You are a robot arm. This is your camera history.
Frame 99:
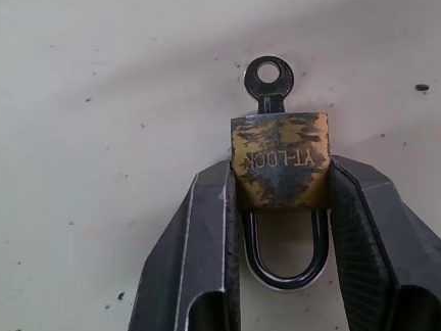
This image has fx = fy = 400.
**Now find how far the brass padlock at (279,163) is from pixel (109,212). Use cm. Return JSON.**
{"value_cm": 4.9}

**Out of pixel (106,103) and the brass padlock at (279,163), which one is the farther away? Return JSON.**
{"value": "pixel (106,103)"}

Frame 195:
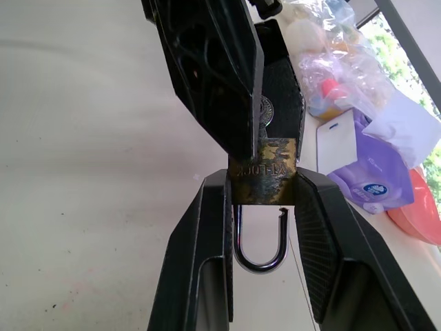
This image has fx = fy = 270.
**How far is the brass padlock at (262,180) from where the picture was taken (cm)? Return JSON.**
{"value_cm": 9.3}

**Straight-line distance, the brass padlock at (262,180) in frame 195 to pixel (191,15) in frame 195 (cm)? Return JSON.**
{"value_cm": 5.4}

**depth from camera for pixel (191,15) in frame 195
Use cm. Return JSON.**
{"value_cm": 7.1}

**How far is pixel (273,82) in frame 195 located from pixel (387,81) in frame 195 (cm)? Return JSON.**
{"value_cm": 42.9}

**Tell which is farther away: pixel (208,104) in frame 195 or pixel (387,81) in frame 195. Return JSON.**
{"value": "pixel (387,81) in frame 195"}

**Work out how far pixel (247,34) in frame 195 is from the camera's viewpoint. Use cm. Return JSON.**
{"value_cm": 7.1}

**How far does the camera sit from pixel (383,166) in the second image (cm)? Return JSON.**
{"value_cm": 33.8}

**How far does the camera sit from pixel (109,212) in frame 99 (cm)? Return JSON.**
{"value_cm": 11.2}

